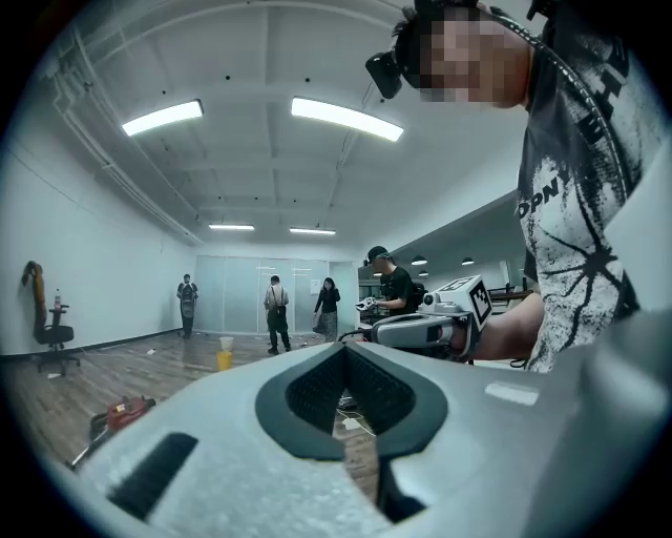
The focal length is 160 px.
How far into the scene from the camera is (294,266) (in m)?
5.177

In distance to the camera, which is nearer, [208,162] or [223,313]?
[208,162]

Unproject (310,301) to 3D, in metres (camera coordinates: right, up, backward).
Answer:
(-1.001, -1.125, -5.092)

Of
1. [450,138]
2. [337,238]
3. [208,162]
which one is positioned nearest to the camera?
[450,138]

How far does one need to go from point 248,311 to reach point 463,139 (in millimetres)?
6390

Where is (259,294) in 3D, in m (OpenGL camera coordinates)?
(-2.540, -0.880, -4.642)

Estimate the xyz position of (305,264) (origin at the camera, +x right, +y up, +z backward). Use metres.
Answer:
(-1.214, 0.084, -5.309)

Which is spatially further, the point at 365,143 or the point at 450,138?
the point at 365,143

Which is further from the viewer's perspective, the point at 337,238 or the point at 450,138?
the point at 337,238

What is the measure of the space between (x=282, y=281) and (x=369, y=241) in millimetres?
3076

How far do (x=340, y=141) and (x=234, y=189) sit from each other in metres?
2.960

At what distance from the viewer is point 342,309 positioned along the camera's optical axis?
212.52 inches

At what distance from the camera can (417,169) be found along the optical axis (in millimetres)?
2775

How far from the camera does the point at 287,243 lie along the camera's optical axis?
525.0 centimetres

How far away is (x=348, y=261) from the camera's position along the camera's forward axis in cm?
580.6

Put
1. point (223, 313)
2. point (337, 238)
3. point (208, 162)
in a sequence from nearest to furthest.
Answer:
point (208, 162), point (223, 313), point (337, 238)

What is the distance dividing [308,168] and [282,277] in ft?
10.915

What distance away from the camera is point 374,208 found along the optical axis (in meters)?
4.658

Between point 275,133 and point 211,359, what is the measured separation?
4181 mm

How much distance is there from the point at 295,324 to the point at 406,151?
17.781 ft

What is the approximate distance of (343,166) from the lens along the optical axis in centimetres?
315.3

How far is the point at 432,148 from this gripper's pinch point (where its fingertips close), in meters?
3.513

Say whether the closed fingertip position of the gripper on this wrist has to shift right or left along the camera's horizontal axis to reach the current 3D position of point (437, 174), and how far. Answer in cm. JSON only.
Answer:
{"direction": "right", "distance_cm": 169.0}

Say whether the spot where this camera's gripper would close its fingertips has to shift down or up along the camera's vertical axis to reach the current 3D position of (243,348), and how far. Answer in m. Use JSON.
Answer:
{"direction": "down", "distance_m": 1.795}

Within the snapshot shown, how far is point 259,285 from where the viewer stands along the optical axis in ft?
15.415

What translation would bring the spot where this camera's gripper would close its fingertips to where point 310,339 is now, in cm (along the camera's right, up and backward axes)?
(-86.3, -199.6, -406.8)

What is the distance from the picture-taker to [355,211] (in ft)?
15.975
